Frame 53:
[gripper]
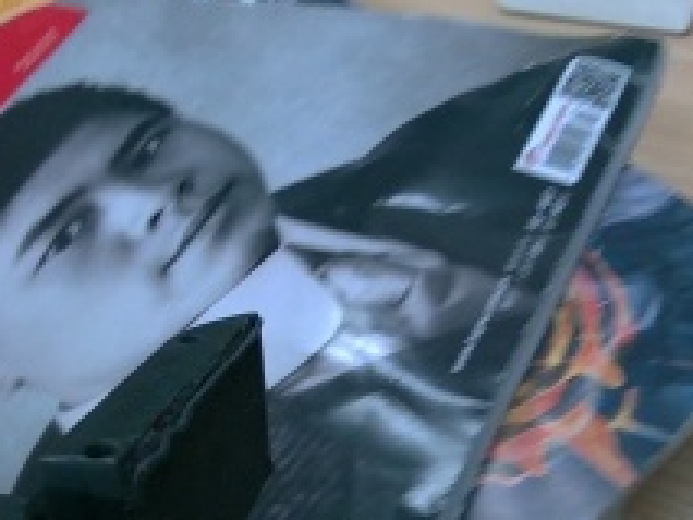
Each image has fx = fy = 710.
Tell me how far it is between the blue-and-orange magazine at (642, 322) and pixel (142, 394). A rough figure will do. roughly 10 centimetres
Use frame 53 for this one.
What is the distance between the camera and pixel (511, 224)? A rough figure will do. roughly 15 centimetres
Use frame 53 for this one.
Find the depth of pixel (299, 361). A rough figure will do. roughly 15 centimetres
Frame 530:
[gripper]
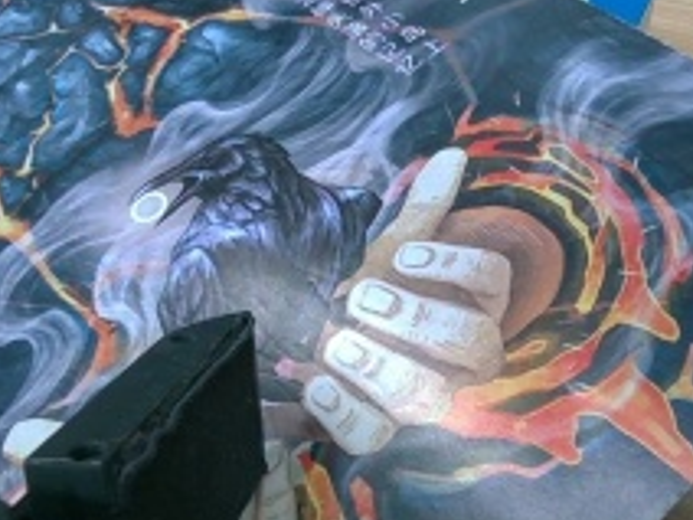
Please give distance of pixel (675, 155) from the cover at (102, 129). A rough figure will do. roughly 11 centimetres
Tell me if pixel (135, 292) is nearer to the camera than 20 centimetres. yes
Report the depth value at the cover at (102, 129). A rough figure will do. roughly 15 centimetres
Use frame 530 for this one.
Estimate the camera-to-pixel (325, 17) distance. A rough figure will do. roughly 15 centimetres
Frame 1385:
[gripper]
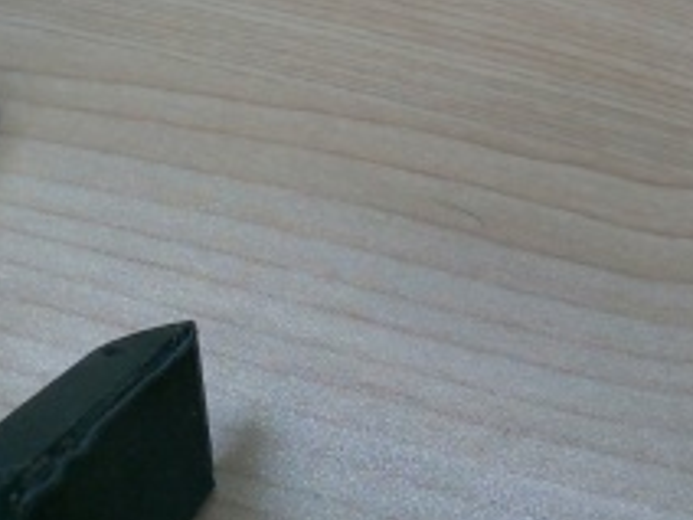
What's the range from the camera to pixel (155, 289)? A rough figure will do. roughly 12 centimetres
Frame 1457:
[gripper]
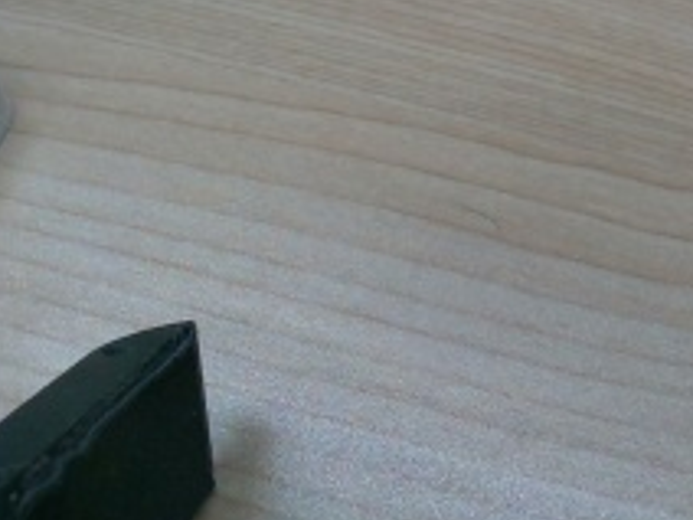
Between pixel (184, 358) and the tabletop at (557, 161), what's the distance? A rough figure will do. roughly 7 centimetres
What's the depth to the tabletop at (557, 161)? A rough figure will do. roughly 12 centimetres
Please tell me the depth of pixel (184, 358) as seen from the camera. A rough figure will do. roughly 8 centimetres
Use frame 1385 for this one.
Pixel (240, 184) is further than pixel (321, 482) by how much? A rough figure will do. roughly 3 centimetres
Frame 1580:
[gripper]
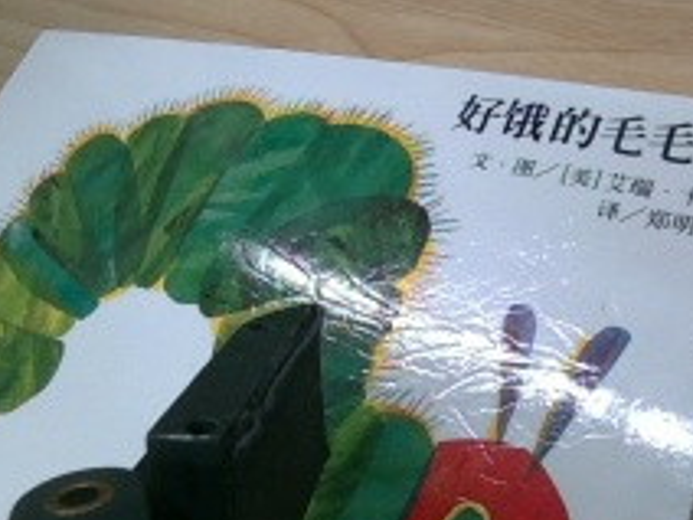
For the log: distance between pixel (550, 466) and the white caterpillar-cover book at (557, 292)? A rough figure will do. roughly 3 centimetres
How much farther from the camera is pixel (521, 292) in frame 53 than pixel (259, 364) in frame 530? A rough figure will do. 4 centimetres
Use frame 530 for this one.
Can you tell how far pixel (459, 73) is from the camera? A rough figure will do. roughly 13 centimetres
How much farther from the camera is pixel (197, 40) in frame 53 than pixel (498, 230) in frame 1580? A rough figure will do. 13 centimetres
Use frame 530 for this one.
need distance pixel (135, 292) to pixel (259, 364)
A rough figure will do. roughly 3 centimetres
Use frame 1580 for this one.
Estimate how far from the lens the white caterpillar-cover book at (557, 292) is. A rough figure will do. roughly 11 centimetres
